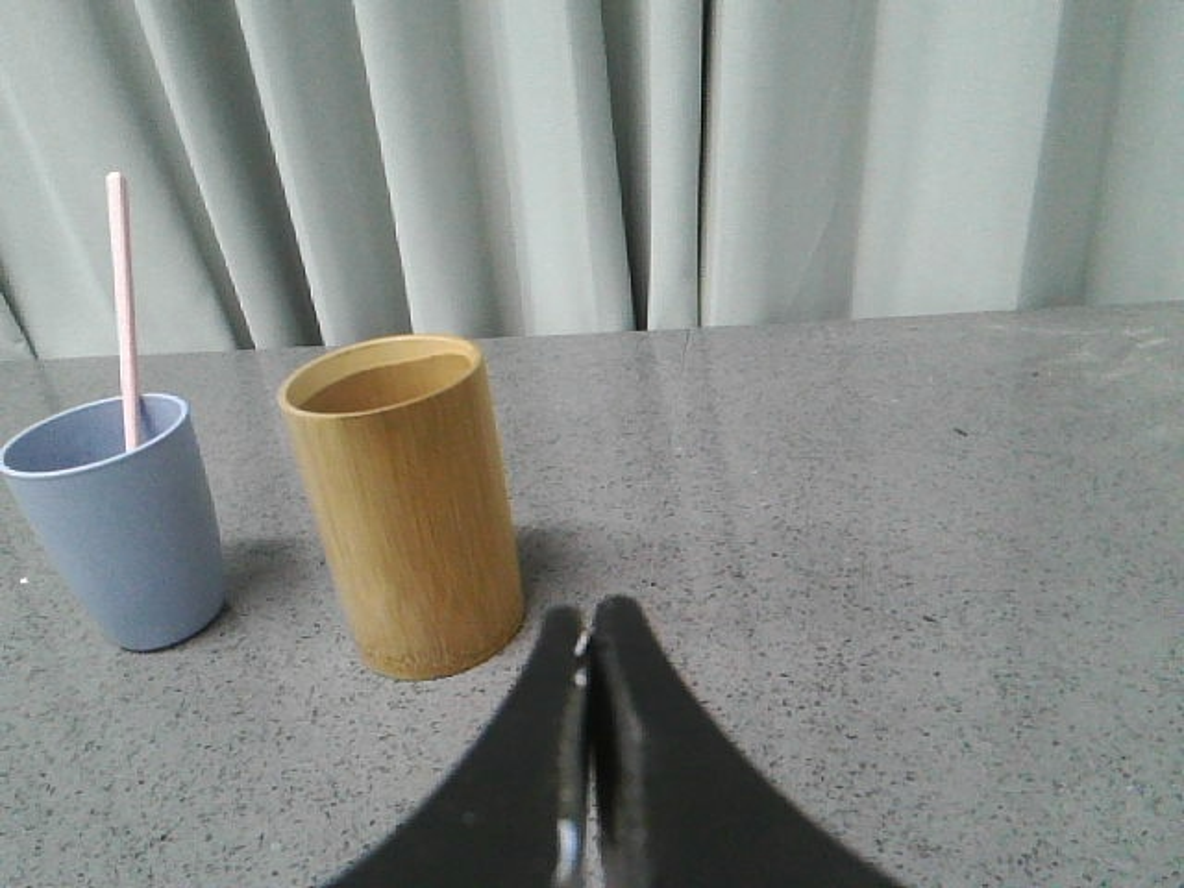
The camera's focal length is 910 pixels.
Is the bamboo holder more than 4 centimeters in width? Yep.
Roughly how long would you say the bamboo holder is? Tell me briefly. About 14.8 centimeters, I think.
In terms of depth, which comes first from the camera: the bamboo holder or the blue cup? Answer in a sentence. The bamboo holder is nearer.
